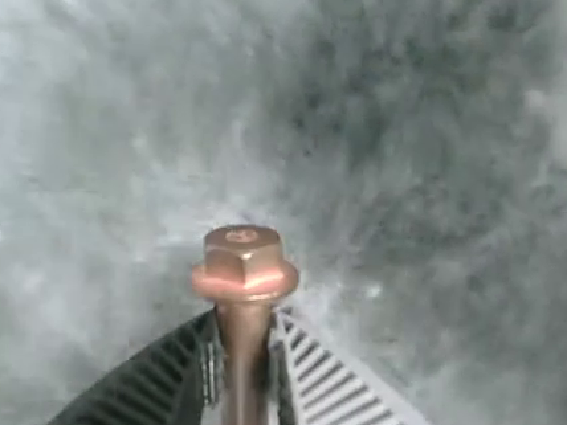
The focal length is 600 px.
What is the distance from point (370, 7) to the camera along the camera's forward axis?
0.14 m

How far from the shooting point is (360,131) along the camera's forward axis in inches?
5.82

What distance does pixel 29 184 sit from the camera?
0.17m

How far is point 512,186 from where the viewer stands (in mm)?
144

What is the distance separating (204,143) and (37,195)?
2.03 inches

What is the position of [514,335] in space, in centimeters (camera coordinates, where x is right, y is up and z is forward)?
(5.6, -3.0, 14.7)

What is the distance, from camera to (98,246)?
0.17m

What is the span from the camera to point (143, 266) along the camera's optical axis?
16.3 centimetres

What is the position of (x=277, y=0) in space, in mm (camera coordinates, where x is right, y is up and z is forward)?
(-2, 51, 146)

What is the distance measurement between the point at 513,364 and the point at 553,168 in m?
0.05

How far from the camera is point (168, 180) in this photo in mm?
159

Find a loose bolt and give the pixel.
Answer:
[245,280]

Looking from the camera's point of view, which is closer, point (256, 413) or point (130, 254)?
point (256, 413)

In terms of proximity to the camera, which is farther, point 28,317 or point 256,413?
point 28,317

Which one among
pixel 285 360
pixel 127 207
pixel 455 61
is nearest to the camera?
pixel 285 360

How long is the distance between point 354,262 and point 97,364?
80 millimetres

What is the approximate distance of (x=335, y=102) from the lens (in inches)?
5.82

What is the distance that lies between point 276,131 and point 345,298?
0.152 ft
